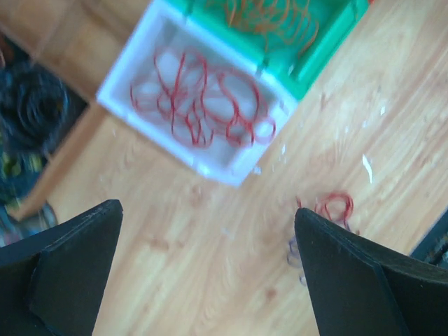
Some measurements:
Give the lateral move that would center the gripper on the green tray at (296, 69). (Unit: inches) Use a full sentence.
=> Lining my fingers up with the green tray at (296, 69) takes a sideways move of 3.7 in to the right.
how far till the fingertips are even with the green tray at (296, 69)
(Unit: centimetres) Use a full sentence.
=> In the gripper's forward direction, the gap from the tips to the green tray at (296, 69) measures 21.6 cm.
